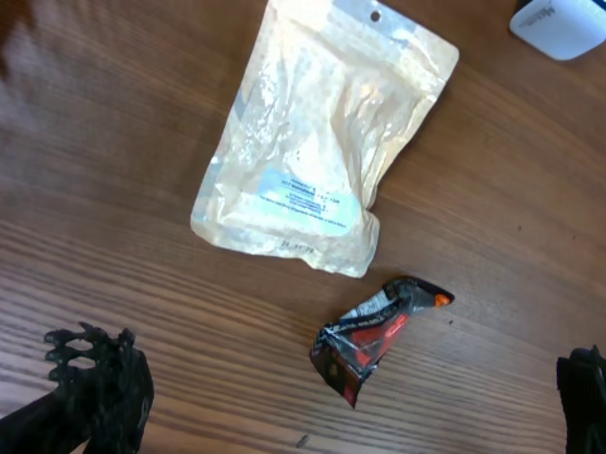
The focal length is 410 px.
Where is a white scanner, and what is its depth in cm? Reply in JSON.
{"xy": [564, 25], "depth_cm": 38.7}
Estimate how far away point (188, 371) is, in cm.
31.6
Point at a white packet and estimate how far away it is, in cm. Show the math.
Location: (346, 77)
Edge pixels: (234, 101), (393, 159)
Size in pixels = √((393 - 234)² + (159 - 101)²) = 169 px
Actual size ≈ 13.4 cm
Depth = focal length × actual size / size in pixels = 410 × 13.4 / 169 = 32.5 cm
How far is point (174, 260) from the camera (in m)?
0.308
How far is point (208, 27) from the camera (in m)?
0.309
